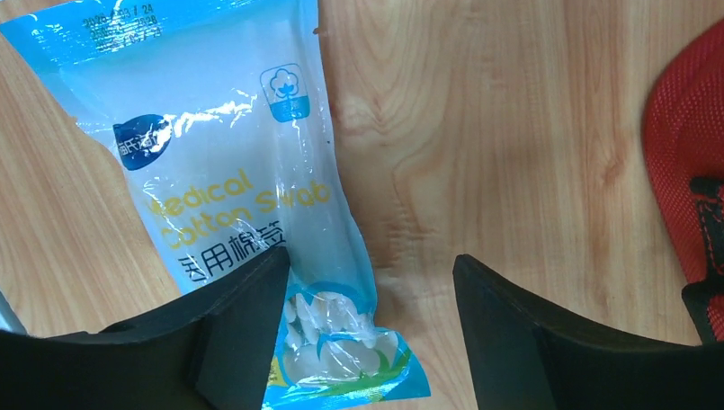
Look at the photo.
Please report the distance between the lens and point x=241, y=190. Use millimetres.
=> Point x=241, y=190 sits about 135 millimetres away.
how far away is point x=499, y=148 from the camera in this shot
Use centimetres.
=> 14.5 centimetres or so.
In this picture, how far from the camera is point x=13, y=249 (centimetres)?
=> Around 16.2 centimetres.
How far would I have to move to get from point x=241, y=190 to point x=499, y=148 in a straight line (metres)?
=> It comes to 0.095 metres.
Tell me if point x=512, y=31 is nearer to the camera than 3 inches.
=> No.
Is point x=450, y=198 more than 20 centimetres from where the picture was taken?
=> No.
